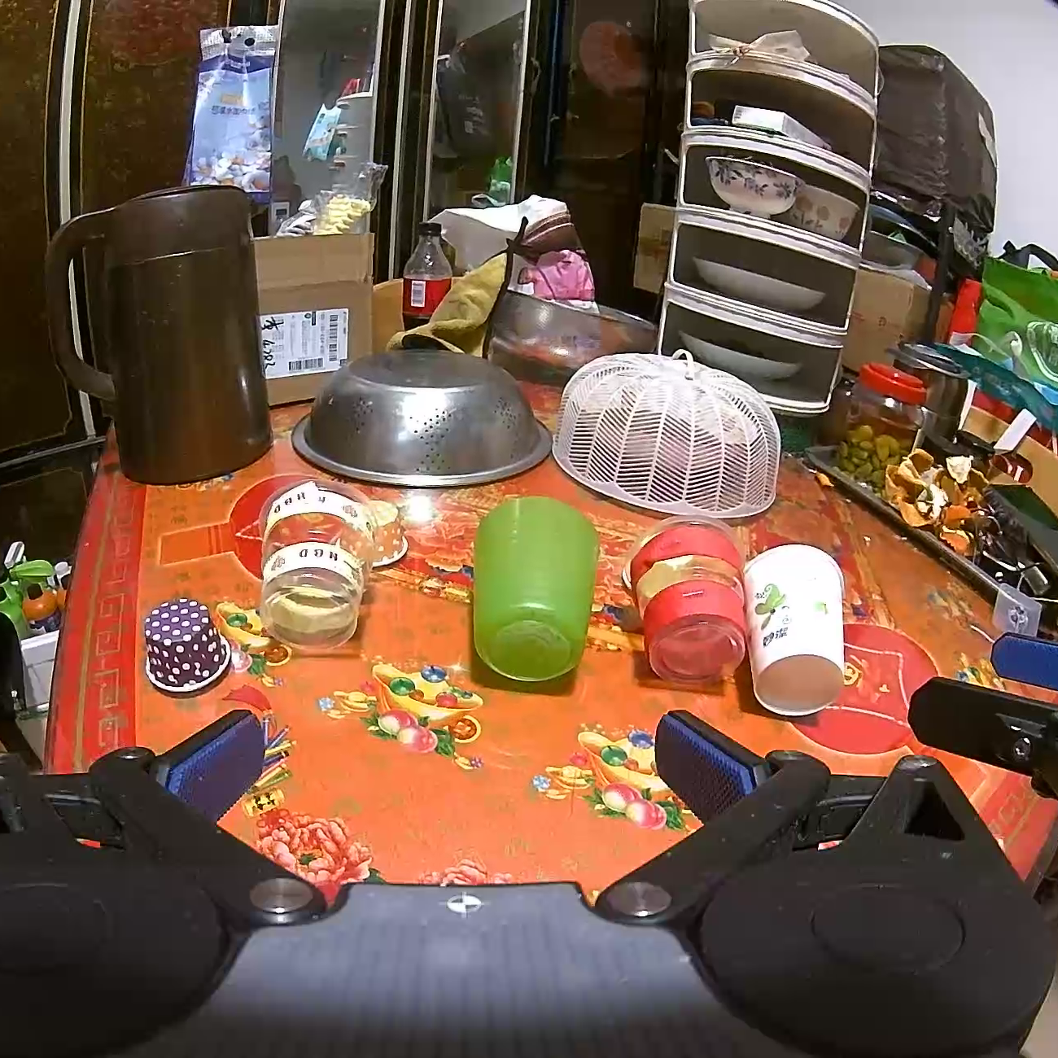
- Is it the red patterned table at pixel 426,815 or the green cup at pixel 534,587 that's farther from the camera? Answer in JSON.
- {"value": "green cup"}
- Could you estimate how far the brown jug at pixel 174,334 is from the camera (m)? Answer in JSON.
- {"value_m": 0.426}
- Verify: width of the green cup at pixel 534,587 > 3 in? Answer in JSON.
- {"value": false}
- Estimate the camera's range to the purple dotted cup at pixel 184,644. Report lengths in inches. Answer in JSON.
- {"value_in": 10.9}
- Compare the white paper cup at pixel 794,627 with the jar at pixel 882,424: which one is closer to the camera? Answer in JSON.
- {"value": "white paper cup"}
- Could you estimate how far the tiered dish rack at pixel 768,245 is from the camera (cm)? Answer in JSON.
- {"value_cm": 50.3}
